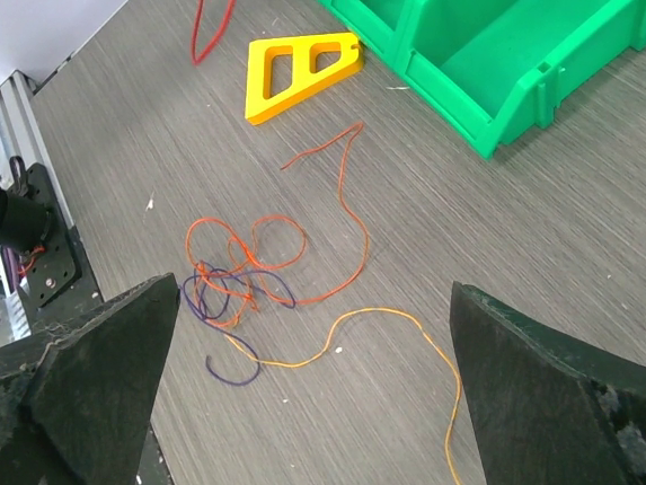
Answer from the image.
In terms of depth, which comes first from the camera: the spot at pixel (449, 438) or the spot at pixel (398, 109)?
the spot at pixel (449, 438)

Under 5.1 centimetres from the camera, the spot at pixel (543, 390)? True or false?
false

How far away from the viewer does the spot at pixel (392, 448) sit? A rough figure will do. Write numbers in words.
thirty-six centimetres

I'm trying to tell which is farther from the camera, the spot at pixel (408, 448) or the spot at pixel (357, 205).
the spot at pixel (357, 205)

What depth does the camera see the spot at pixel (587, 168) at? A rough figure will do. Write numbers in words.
thirty-six centimetres

